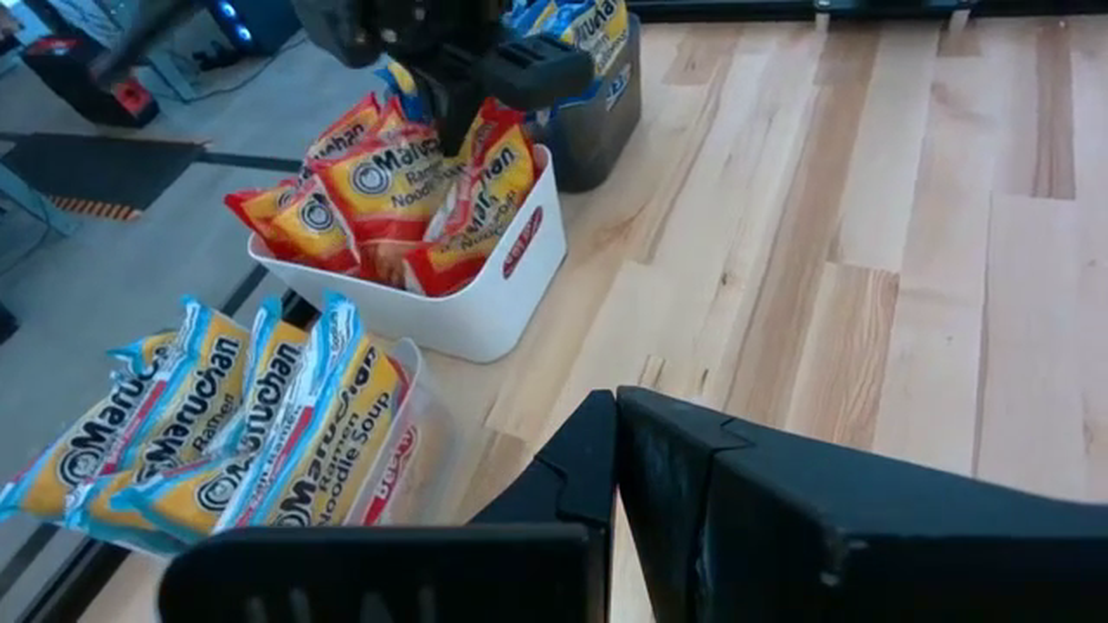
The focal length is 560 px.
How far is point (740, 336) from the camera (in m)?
0.350
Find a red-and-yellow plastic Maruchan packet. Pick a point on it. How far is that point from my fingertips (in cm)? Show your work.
Where the fingertips would meet: pixel (610, 415), depth ≈ 11.0 cm
Red-and-yellow plastic Maruchan packet: pixel (309, 224), depth ≈ 38.5 cm
Forward = object depth − fingertip depth = 38.5 − 11.0 = 27.5 cm
Right of the fingertips ≈ -18.2 cm
Down from the fingertips ≈ -8.3 cm
Straight-line distance = √(forward² + right² + down²) = √(27.5² + (-18.2)² + (-8.3)²) = 34.0 cm
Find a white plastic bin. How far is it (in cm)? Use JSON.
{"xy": [468, 322], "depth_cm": 34.9}
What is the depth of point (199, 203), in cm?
206.4
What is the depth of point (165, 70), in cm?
250.3
